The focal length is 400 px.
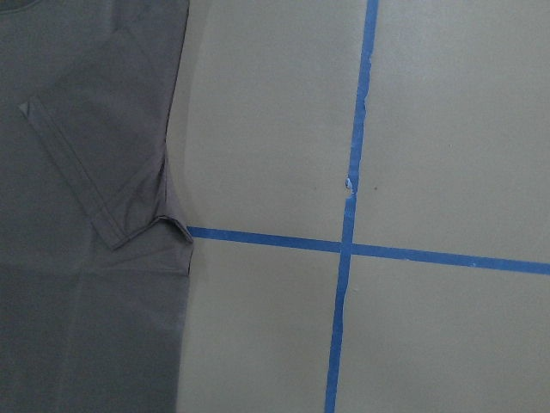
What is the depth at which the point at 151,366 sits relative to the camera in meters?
0.384

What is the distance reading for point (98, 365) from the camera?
1.275 feet

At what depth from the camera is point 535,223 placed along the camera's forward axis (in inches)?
13.62

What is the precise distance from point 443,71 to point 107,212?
339 mm

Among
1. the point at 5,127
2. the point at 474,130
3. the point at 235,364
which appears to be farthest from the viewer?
the point at 5,127

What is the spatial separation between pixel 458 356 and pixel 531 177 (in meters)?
0.170

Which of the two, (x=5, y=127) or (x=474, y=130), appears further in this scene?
(x=5, y=127)

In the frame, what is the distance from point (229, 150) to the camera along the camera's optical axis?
1.240ft

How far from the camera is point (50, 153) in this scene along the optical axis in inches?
15.58

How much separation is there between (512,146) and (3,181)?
0.488m

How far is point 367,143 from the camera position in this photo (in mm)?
363

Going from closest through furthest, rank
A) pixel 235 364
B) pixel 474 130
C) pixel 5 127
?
pixel 474 130 < pixel 235 364 < pixel 5 127

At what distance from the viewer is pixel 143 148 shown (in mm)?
382

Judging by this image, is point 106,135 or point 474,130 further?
point 106,135

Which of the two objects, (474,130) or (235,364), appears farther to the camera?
(235,364)

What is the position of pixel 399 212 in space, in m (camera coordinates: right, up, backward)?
(0.111, -0.006, -0.359)

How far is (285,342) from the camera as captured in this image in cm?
37.0

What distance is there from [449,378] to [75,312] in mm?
358

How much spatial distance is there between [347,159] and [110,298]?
0.866ft

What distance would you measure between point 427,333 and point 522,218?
5.17 inches

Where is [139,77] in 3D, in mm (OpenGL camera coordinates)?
(-133, 124, -387)

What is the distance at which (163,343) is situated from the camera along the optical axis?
0.383 m

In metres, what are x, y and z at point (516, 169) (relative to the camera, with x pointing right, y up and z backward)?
(0.211, 0.032, -0.348)
